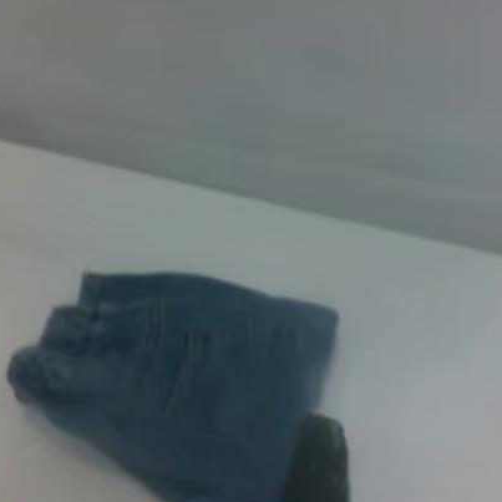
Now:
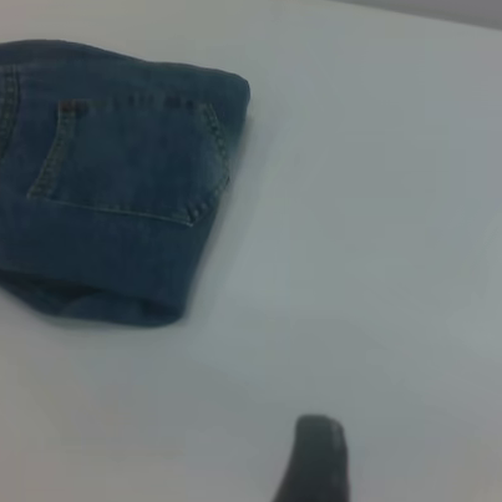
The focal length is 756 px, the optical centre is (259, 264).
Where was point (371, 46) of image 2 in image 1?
[440, 277]
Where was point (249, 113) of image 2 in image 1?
[337, 334]
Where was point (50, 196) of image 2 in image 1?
[181, 412]
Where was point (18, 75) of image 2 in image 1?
[159, 306]
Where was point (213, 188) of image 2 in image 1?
[307, 406]
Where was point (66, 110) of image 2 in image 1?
[195, 337]
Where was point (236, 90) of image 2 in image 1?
[327, 320]
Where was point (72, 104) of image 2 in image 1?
[200, 332]
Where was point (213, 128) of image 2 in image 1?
[308, 354]
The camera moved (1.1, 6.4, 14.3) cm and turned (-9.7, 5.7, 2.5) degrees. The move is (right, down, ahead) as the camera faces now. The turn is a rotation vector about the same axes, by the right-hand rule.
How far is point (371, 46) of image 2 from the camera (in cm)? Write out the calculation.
Match in image 1: (440, 277)
Lens distortion: small
Corrected for the turn = (440, 277) rotated by (9.7, -5.7, -2.5) degrees = (361, 143)
Disparity in y = 143 - 46 = 97 px
Pixels from centre = 143 - 264 = -121 px
Depth = (focal length * move down - pixels from centre * move ahead) / disparity = (756 * 6.4 - (-121) * 14.3) / 97 = (4838.4 - (-1730.3)) / 97 = 6568.7 / 97 = 67.7 cm
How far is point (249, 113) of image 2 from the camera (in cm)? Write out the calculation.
Match in image 1: (337, 334)
Lens distortion: small
Corrected for the turn = (337, 334) rotated by (9.7, -5.7, -2.5) degrees = (261, 204)
Disparity in y = 204 - 113 = 91 px
Pixels from centre = 204 - 264 = -60 px
Depth = (focal length * move down - pixels from centre * move ahead) / disparity = (756 * 6.4 - (-60) * 14.3) / 91 = (4838.4 - (-858)) / 91 = 5696.4 / 91 = 62.6 cm
